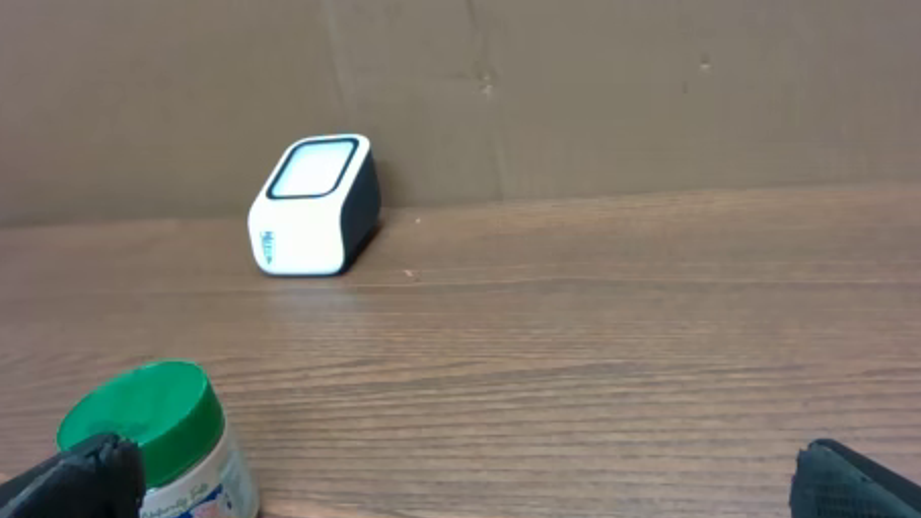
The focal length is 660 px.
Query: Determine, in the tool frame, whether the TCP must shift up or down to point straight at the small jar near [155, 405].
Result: down
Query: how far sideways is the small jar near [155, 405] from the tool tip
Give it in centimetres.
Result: 14.8 cm to the left
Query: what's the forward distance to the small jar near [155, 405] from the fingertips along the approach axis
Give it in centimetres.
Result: around 16.3 cm
